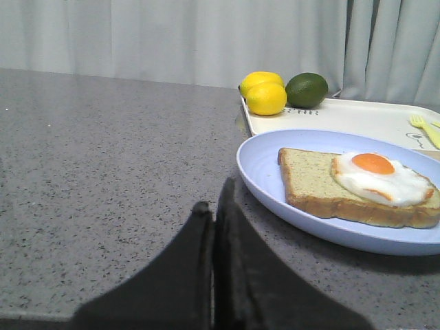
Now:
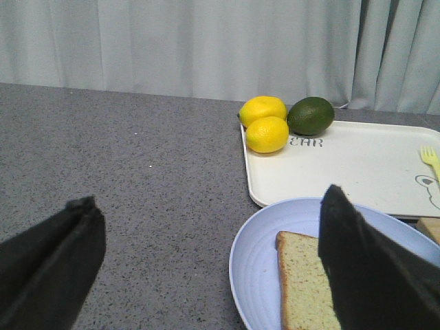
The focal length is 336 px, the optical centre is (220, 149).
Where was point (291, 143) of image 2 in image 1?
[288, 111]
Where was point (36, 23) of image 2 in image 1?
[53, 14]
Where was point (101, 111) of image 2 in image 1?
[110, 89]
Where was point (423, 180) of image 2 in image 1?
[413, 136]
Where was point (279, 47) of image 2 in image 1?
[275, 37]
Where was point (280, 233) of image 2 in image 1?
[282, 148]
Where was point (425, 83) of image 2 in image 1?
[410, 72]
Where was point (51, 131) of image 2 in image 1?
[64, 98]
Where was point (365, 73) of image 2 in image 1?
[354, 62]
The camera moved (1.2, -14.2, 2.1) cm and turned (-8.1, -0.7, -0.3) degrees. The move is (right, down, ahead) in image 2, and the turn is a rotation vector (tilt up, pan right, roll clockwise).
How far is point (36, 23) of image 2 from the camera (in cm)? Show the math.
In image 1: (53, 14)
Lens distortion: small
Without the rotation = (53, 14) rotated by (8.1, 0.7, 0.3) degrees = (47, -45)
Parallax in y = -45 - 23 = -68 px
Pixels from centre = -45 - 149 = -194 px
Depth = (focal length * move down - pixels from centre * move ahead) / parallax = (336 * (-14.2) - (-194) * 2.1) / (-68) = (-4771.2 - (-407.4)) / (-68) = -4363.8 / (-68) = 64.2 cm
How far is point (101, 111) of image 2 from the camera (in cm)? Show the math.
In image 1: (110, 89)
Lens distortion: small
Without the rotation = (110, 89) rotated by (8.1, 0.7, 0.3) degrees = (111, 38)
Parallax in y = 38 - 111 = -73 px
Pixels from centre = 38 - 149 = -111 px
Depth = (focal length * move down - pixels from centre * move ahead) / parallax = (336 * (-14.2) - (-111) * 2.1) / (-73) = (-4771.2 - (-233.1)) / (-73) = -4538.1 / (-73) = 62.2 cm
